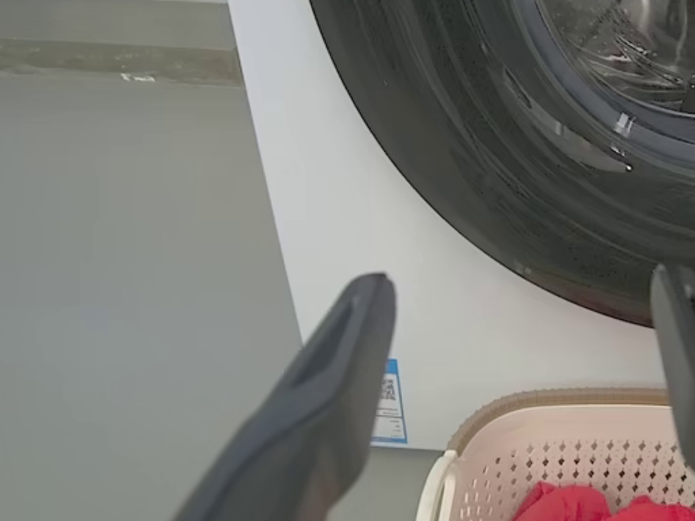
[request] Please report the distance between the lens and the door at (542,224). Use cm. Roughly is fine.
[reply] Approx. 37 centimetres
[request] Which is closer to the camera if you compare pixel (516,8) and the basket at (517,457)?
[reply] Pixel (516,8)
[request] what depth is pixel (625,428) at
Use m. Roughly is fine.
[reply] Approx. 0.47 metres
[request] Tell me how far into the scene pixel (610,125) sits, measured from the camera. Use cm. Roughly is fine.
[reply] Approx. 36 centimetres
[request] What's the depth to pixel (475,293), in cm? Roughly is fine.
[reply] Approx. 46 centimetres
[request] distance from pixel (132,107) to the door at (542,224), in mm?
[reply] Approx. 958 millimetres
